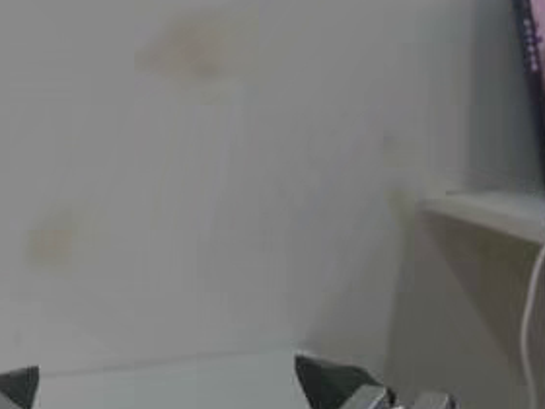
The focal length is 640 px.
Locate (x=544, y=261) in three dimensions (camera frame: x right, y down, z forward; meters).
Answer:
(0.224, 0.050, 0.597)

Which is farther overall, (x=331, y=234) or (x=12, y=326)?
(x=331, y=234)

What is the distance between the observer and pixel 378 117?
0.74m

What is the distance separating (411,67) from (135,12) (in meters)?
0.31

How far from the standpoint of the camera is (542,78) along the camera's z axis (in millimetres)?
754

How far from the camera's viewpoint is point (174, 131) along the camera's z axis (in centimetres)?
64.8

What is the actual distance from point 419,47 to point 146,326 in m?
0.42

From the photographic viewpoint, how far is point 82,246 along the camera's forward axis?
2.041ft

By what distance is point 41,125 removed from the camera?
593 mm

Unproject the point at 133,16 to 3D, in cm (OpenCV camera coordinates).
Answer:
(-13.6, -18.3, 61.9)

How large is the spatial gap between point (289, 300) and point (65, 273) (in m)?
0.25

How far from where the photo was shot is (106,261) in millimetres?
634

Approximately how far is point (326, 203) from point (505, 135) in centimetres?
23.3

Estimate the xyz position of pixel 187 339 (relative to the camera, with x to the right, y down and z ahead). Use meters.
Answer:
(-0.091, 0.144, 0.678)

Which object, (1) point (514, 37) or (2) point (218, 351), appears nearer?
(2) point (218, 351)

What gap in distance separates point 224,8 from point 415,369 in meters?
0.47

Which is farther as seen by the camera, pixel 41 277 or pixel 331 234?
pixel 331 234

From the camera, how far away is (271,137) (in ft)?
2.27

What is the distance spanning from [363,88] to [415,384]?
0.35m

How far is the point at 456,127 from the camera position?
77.9cm

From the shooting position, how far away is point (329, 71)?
0.71 m

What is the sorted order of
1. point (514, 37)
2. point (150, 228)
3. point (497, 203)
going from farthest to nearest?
point (514, 37) > point (497, 203) > point (150, 228)

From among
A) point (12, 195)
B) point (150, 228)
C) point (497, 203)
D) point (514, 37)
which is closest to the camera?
point (12, 195)
